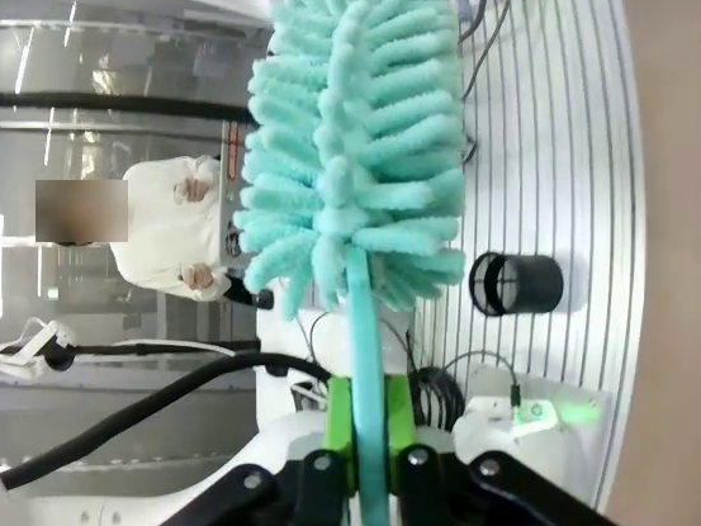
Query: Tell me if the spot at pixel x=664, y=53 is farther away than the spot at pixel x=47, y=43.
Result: no
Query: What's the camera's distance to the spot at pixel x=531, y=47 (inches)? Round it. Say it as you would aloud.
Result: twenty-three inches
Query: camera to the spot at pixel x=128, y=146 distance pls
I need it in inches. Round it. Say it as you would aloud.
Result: eighty-seven inches
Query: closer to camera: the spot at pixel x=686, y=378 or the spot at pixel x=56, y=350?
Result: the spot at pixel x=686, y=378
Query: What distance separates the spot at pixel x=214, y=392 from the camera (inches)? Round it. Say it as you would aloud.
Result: eighty-nine inches
